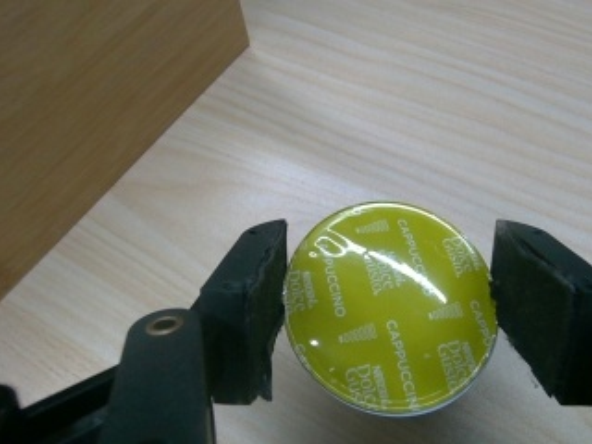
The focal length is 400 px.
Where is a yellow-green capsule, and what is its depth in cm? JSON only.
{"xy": [389, 306], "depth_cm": 8.2}
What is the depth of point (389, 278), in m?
0.085
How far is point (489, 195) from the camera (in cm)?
15.9
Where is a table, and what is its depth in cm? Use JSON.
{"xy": [563, 111], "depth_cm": 18.2}
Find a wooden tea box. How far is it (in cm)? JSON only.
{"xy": [74, 119], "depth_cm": 13.5}
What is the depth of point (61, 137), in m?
0.134
